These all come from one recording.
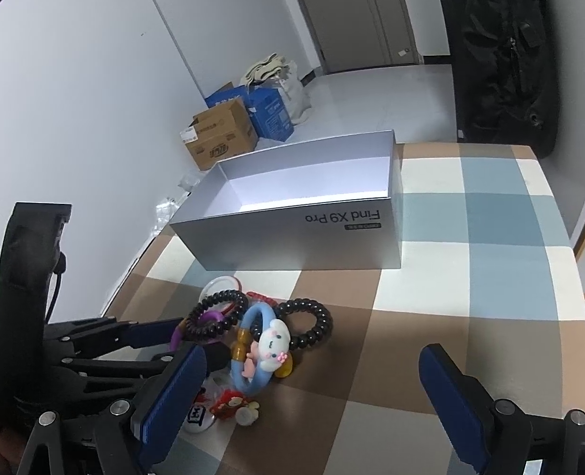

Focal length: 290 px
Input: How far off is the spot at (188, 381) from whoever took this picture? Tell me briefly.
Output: Close to 8.8 centimetres.
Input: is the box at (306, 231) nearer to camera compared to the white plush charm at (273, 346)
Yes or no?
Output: no
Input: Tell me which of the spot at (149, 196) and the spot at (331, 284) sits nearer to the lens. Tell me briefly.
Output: Closer: the spot at (331, 284)
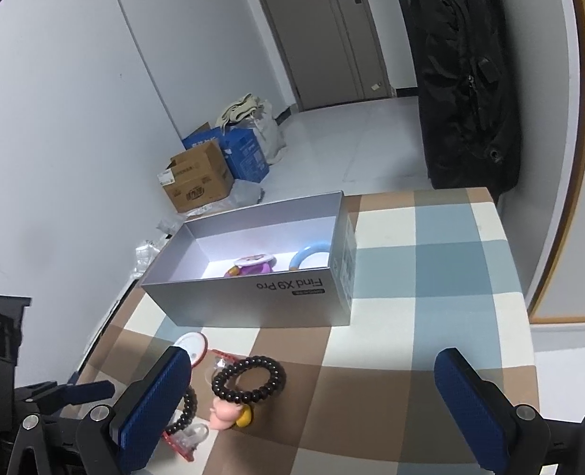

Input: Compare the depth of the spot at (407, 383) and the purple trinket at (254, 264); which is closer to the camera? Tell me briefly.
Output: Going with the spot at (407, 383).
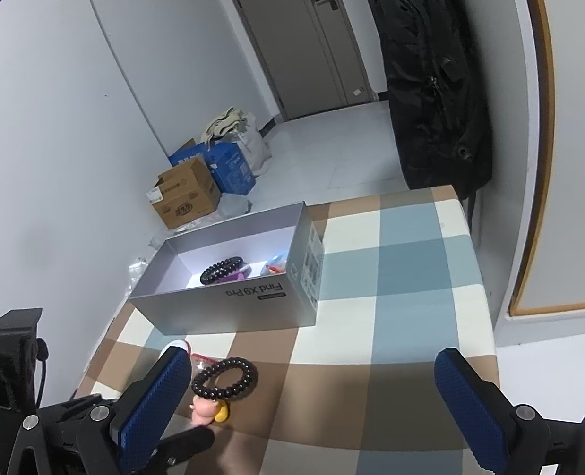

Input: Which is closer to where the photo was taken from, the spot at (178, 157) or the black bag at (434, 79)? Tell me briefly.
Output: Going with the black bag at (434, 79).
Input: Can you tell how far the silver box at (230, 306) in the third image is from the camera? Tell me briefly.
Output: 23.3 centimetres or so.
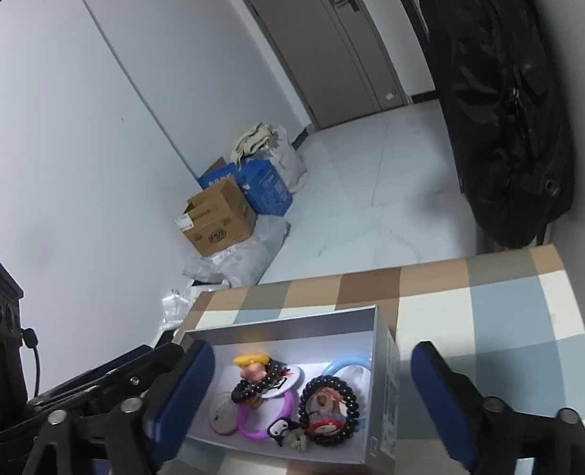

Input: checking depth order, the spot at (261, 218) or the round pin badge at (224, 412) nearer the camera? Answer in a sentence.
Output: That would be the round pin badge at (224, 412).
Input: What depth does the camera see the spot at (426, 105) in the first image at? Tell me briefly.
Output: 132.5 centimetres, roughly.
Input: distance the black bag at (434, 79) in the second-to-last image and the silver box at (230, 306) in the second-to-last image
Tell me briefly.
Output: About 39.7 centimetres.
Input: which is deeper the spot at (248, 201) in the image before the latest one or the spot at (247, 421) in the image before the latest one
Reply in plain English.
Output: Farther: the spot at (248, 201) in the image before the latest one
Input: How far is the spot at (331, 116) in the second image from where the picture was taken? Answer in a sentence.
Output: I'd estimate 212.5 centimetres.
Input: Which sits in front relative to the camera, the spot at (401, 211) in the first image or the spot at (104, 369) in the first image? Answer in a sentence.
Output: The closer one is the spot at (104, 369) in the first image.
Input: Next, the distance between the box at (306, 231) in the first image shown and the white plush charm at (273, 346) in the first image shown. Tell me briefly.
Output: Just about 8.2 centimetres.
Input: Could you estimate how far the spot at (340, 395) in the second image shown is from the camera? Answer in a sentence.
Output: I'd say 17.0 centimetres.
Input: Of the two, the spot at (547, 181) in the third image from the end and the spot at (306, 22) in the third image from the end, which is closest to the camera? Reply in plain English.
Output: Closer: the spot at (547, 181) in the third image from the end
